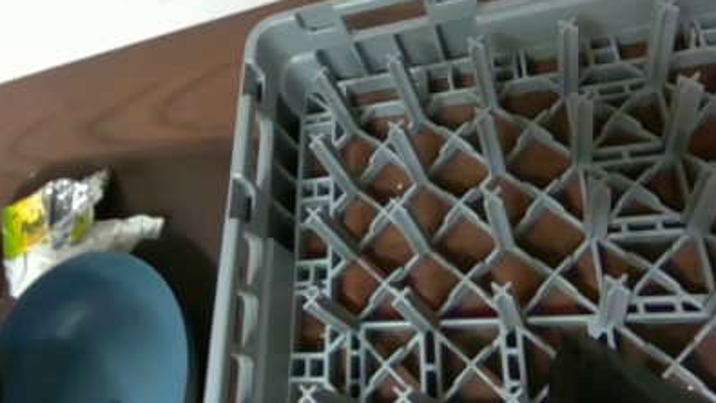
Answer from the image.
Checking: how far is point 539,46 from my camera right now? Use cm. 44.6 cm
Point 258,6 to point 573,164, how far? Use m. 0.347 m
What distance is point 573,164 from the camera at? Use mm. 407 mm
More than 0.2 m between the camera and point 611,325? yes
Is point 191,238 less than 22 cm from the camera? no
